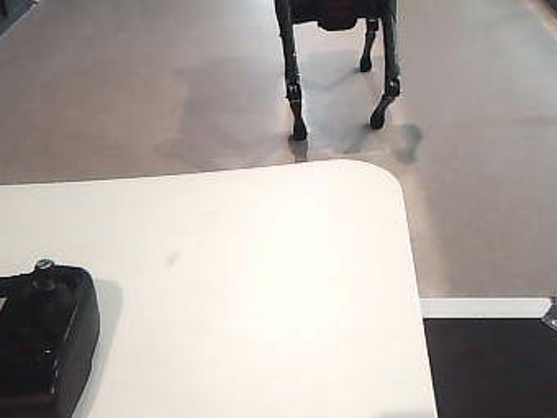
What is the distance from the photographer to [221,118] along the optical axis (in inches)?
88.74

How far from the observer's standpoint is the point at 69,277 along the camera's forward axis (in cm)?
42.7

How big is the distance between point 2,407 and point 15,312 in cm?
6.1

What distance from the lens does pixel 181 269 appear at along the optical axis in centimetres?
49.3

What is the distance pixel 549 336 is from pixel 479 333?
0.064 meters

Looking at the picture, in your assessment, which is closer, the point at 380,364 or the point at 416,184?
the point at 380,364

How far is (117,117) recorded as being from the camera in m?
2.302

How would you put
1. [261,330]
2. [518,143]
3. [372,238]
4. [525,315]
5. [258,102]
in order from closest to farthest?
1. [261,330]
2. [372,238]
3. [525,315]
4. [518,143]
5. [258,102]

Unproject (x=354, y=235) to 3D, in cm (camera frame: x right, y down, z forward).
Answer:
(5.2, 1.8, 51.0)

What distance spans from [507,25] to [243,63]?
3.343ft

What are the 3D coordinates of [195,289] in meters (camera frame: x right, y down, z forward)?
(-0.052, 0.050, 0.476)

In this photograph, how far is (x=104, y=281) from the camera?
0.489m

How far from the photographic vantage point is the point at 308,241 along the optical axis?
1.670 ft

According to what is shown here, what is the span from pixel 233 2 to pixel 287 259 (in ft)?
9.358

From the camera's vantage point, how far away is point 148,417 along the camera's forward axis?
39.2cm

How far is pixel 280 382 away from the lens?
40.4 centimetres

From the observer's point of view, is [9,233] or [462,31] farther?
[462,31]

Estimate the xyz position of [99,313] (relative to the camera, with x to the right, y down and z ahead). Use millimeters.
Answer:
(-104, 60, 442)

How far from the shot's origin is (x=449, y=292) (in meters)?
1.504

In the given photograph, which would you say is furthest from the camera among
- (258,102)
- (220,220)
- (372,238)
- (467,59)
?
(467,59)

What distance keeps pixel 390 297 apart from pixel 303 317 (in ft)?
0.179

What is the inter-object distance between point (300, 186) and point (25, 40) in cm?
266.4

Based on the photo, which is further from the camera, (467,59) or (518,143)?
(467,59)
